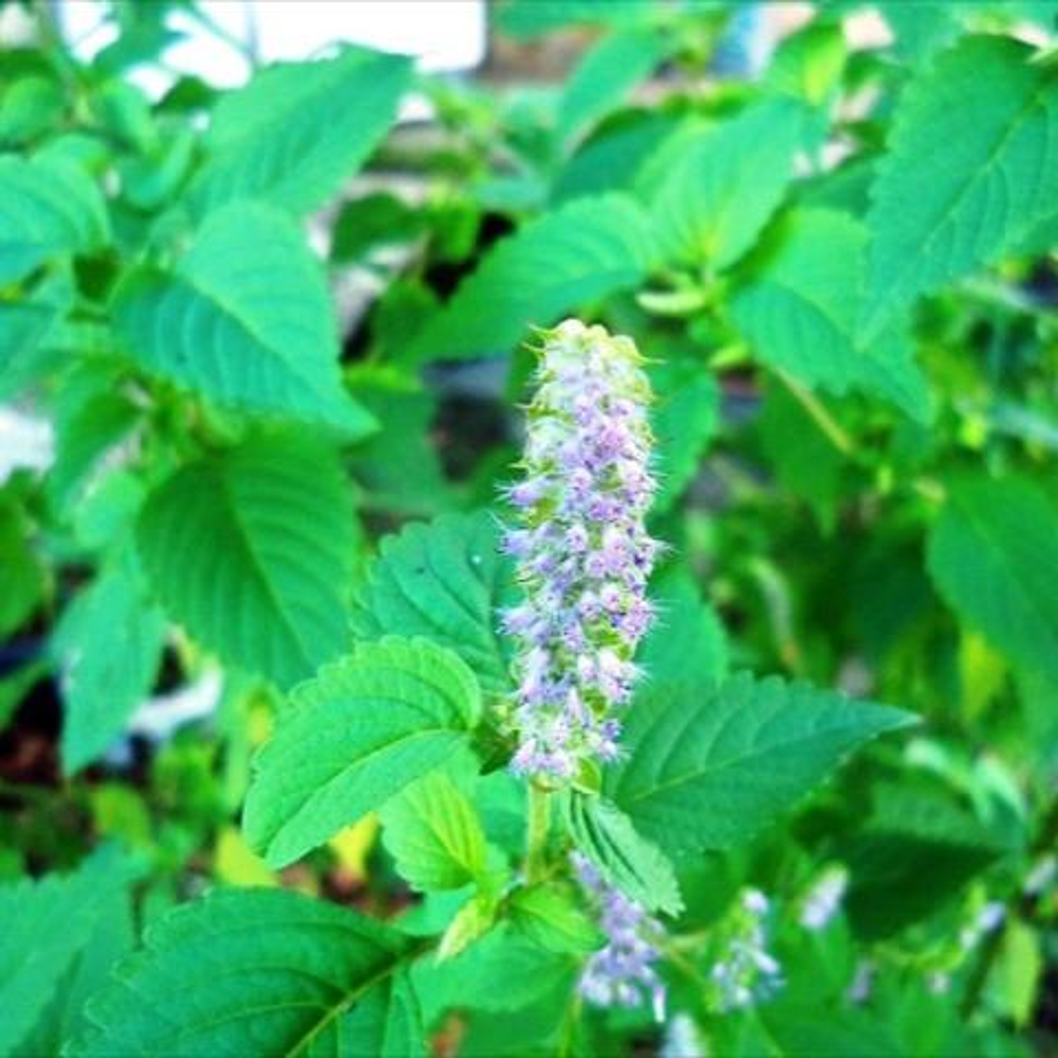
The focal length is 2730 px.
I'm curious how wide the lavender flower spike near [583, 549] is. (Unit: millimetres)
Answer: 22 millimetres.
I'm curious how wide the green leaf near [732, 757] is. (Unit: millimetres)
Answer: 27 millimetres.
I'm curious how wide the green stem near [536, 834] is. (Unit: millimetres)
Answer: 3 millimetres.
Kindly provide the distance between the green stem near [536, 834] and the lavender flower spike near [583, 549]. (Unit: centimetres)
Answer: 8.2 centimetres.
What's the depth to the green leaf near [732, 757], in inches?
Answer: 19.3 inches.
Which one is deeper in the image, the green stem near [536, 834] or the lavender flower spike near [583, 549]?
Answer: The green stem.
